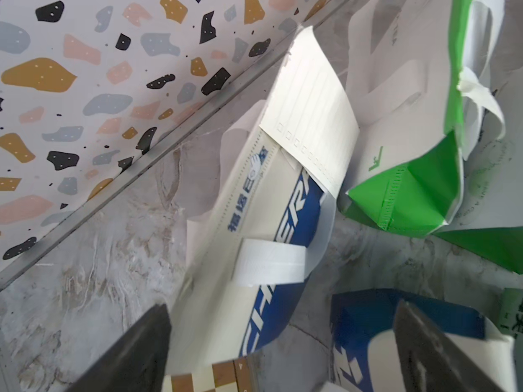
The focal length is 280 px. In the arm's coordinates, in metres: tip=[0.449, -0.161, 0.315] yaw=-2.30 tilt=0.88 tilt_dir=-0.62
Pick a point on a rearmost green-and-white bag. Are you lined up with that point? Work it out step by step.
Rearmost green-and-white bag: at (421, 50)
Going straight down, the gripper lands at: (313, 295)
Offset right in the image ≈ 0.095 m
Offset up in the image ≈ 0.163 m
Image right, in the arm's axes = (cos(yaw), sin(yaw)) = (cos(-2.30), sin(-2.30)) = (-0.666, -0.746)
Image up, in the arm's axes = (-sin(yaw), cos(yaw)) = (0.746, -0.666)
Move = offset right * image right + offset up * image up = 0.095 * (-0.666, -0.746) + 0.163 * (0.746, -0.666) = (0.058, -0.179) m
New position = tip + move = (0.449, -0.161) + (0.058, -0.179) = (0.507, -0.340) m
Length of the move = sqrt(0.058^2 + (-0.179)^2) = 0.188 m
Lined up (within 0.02 m)? 0.188 >= 0.02, so no
